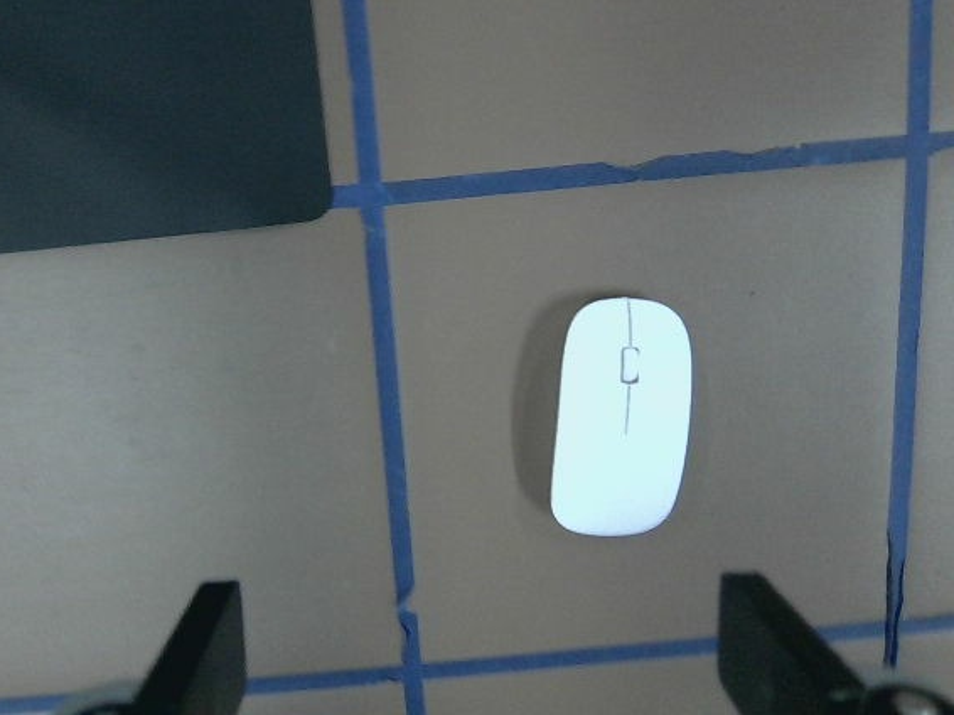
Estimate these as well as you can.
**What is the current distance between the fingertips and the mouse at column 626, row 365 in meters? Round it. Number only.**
0.21

